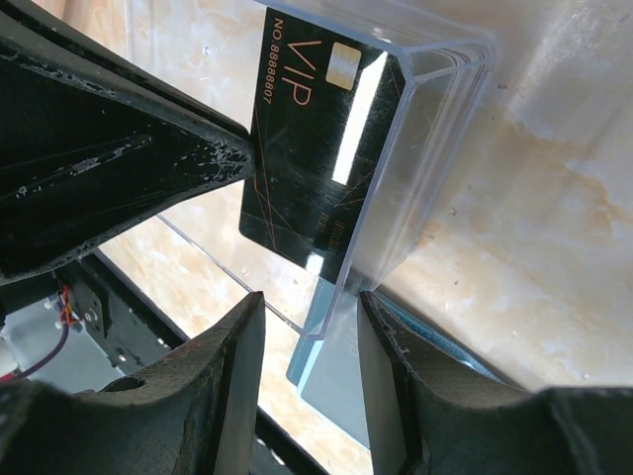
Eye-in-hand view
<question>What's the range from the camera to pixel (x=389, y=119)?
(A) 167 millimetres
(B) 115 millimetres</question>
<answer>B</answer>
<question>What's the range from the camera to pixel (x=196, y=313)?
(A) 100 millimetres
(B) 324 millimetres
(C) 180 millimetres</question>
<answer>B</answer>
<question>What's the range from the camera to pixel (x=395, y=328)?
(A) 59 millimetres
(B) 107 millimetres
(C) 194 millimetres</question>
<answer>B</answer>
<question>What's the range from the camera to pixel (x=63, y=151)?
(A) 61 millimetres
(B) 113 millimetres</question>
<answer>B</answer>
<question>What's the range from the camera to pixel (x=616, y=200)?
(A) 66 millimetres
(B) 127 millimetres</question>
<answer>B</answer>
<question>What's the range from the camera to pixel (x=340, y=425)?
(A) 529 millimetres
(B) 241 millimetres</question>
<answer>B</answer>
